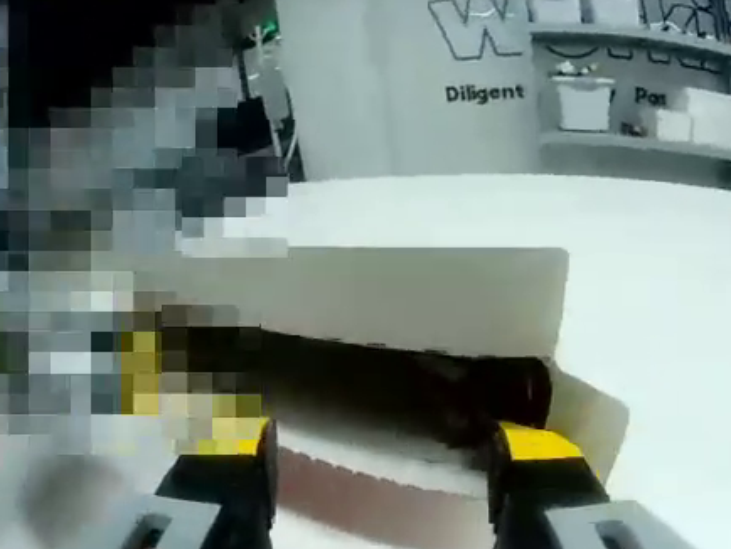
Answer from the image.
the point at (280,128) distance from lens - 2.30 m.
shallower of the point at (676,379) and the point at (477,536) - The point at (477,536).
dist the point at (450,42) to the point at (356,54) - 0.64 m.
the point at (319,56)–the point at (280,128) distance - 0.59 m.
